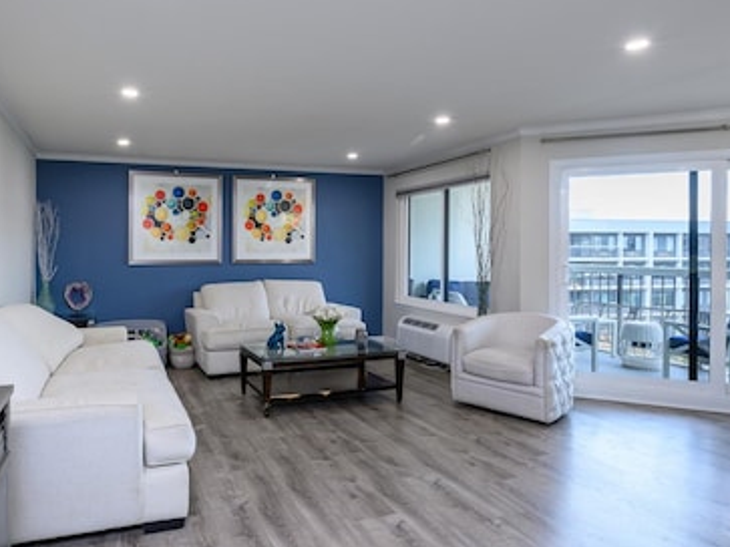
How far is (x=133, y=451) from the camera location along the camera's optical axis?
7.40ft

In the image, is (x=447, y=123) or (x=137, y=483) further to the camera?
(x=447, y=123)

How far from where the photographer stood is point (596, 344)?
524 cm

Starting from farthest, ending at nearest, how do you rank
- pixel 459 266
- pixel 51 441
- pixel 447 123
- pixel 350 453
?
1. pixel 459 266
2. pixel 447 123
3. pixel 350 453
4. pixel 51 441

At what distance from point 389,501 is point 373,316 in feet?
15.8

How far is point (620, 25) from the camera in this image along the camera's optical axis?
2.90 m

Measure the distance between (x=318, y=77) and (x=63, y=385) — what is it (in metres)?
2.45

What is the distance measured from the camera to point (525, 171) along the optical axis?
17.0 feet

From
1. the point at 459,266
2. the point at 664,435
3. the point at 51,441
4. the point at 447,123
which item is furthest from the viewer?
the point at 459,266

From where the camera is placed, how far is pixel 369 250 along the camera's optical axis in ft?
24.6

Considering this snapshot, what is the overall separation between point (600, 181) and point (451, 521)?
143 inches

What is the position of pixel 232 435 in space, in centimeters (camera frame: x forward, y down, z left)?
(364, 112, 93)

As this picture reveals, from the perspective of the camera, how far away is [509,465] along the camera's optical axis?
3.34m

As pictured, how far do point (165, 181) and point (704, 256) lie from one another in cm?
536

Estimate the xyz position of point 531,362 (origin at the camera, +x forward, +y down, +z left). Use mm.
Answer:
(4184, 669, -1196)

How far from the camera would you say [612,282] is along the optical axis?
5.24m

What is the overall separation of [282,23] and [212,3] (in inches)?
14.9

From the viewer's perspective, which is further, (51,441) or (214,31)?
(214,31)

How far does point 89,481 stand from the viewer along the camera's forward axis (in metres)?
2.19

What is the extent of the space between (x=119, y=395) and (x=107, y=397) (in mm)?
60

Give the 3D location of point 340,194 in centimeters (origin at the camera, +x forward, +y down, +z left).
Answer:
(729, -105, 37)

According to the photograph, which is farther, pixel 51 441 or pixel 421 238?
pixel 421 238

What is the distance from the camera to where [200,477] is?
2.93 meters
